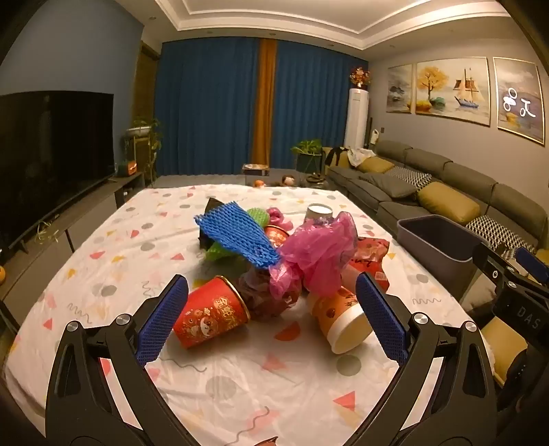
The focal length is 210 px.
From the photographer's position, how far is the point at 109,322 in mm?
195

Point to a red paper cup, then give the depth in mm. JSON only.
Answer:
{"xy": [212, 315], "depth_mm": 196}

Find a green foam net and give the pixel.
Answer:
(257, 213)

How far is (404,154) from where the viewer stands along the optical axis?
216.6 centimetres

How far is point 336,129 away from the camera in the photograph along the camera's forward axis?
3290 mm

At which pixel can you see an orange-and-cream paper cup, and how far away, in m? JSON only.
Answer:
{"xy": [343, 322], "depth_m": 0.192}

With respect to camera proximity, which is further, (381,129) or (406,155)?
(381,129)

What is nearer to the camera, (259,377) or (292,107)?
(259,377)

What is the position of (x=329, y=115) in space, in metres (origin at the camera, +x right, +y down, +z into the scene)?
(0.971, -1.760, 3.169)

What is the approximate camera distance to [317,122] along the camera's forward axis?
3206 mm

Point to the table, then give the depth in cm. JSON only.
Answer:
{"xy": [240, 384], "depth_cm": 16.7}

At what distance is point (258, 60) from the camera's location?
2.633 meters

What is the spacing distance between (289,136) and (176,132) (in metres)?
1.839

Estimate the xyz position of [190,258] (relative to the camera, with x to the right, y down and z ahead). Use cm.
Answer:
(-14.9, 7.2, 35.9)

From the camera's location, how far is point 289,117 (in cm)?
311.9

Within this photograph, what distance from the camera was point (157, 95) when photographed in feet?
8.485

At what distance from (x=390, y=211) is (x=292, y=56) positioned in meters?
2.921

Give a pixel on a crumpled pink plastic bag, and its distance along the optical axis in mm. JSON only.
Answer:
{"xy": [319, 253], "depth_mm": 217}

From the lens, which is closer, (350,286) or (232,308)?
(232,308)

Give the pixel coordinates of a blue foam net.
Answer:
[236, 233]

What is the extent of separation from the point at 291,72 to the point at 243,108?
3.322 feet

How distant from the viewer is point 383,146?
101.67 inches

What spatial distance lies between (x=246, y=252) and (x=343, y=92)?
3.764m
